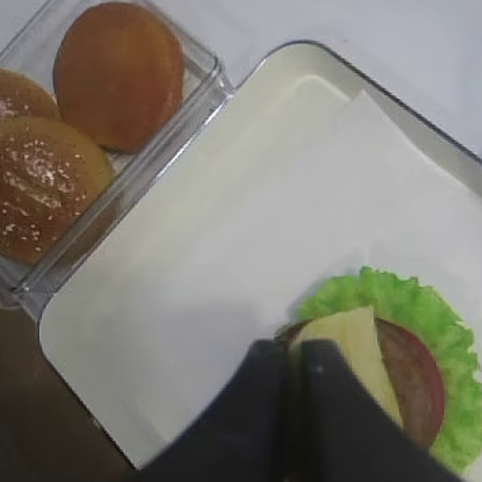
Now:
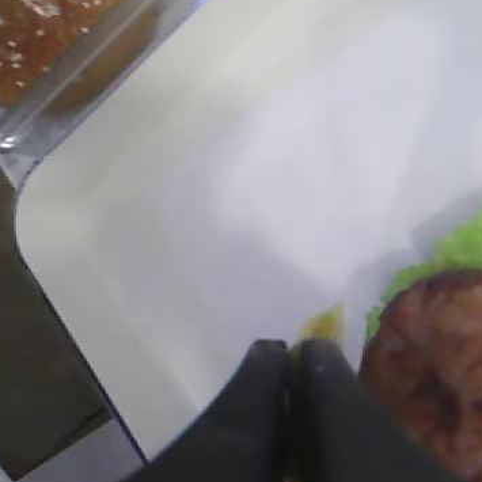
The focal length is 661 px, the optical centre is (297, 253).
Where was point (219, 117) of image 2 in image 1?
[165, 254]
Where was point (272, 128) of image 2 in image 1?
[198, 257]
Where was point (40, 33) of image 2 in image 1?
[50, 218]
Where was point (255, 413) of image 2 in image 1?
on the gripper
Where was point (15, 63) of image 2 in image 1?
[35, 237]
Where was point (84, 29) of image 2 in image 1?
[77, 213]
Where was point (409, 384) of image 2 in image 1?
hidden
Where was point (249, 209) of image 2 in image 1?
[188, 309]
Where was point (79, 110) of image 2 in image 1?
[76, 261]
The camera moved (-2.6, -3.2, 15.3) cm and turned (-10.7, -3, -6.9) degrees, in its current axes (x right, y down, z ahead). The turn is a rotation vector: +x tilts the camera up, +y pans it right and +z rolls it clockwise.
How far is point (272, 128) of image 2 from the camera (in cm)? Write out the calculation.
In image 1: (198, 257)
Lens distortion: small
Corrected for the turn = (198, 257) rotated by (10.7, 3, 6.9) degrees = (239, 123)
Shift in x = 239 − 272 = -33 px
Pixels from centre = 239 − 297 = -58 px
Depth = (focal length × move right − pixels from centre × move ahead) / shift = (661 × (-2.6) − (-58) × 15.3) / (-33) = (-1718.6 − (-887.4)) / (-33) = -831.2 / (-33) = 25.2 cm
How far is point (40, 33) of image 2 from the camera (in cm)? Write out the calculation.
In image 1: (50, 218)
Lens distortion: small
Corrected for the turn = (50, 218) rotated by (10.7, 3, 6.9) degrees = (95, 65)
Shift in x = 95 − 40 = 55 px
Pixels from centre = 95 − 297 = -202 px
Depth = (focal length × move right − pixels from centre × move ahead) / shift = (661 × (-2.6) − (-202) × 15.3) / 55 = (-1718.6 − (-3090.6)) / 55 = 1372 / 55 = 24.9 cm
